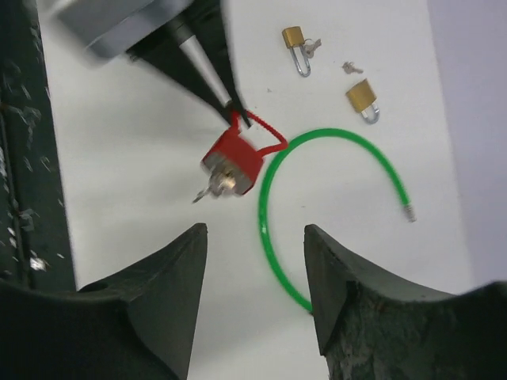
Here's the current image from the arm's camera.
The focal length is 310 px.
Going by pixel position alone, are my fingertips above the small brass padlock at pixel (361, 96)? no
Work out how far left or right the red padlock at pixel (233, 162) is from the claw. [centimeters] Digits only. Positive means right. -1.3
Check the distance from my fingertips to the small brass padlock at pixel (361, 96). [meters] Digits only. 0.435
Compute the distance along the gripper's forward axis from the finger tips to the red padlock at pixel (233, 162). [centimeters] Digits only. 4.9
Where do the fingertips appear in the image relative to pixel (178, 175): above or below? below
